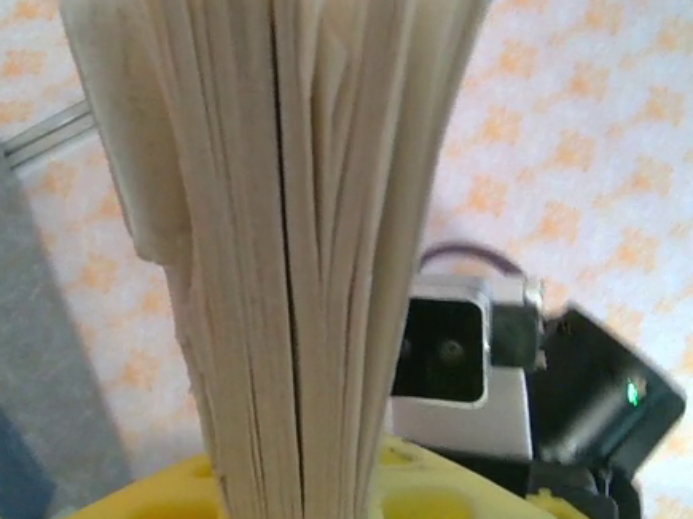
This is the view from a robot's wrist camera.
From point (620, 362), how far is point (604, 335)? (in cm) Answer in JSON. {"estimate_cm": 1.3}
Could you estimate how far the point seen at (298, 215) is from the camera? (in cm) Answer in JSON. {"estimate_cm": 5.3}
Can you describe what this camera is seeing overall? A pale, layered object with many folds or edges stands upright close to the camera, with yellow gripper parts at the bottom. Behind it are some white and black mechanical-looking parts with a small light, against a pale surface with an orange pattern. A grey area runs along the left side.
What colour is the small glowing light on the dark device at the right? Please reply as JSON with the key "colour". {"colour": "green"}
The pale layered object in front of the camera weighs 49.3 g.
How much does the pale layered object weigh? 49.3 g
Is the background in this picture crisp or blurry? The background looks soft and blurry.
How far apart, point to point, are the point seen at (298, 215) and point (399, 386)? (in cm) Answer in JSON. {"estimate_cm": 19.6}
